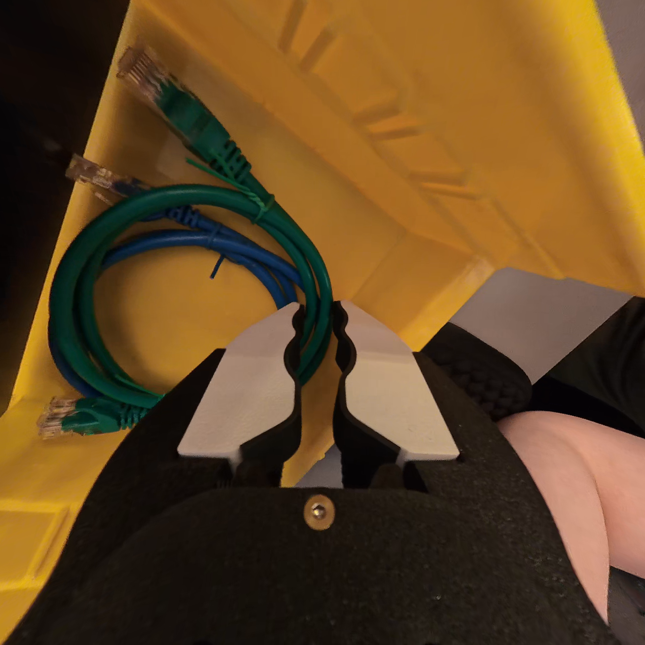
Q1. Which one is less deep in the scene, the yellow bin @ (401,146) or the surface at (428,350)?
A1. The yellow bin @ (401,146)

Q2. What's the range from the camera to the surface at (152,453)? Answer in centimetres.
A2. 6.2 centimetres

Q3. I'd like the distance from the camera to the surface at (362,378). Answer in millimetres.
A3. 83 millimetres

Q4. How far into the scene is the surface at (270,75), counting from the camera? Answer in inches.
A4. 3.1 inches

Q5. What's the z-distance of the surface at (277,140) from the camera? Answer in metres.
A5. 0.113 metres

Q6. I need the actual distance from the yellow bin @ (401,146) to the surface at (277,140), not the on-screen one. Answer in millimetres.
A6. 67 millimetres

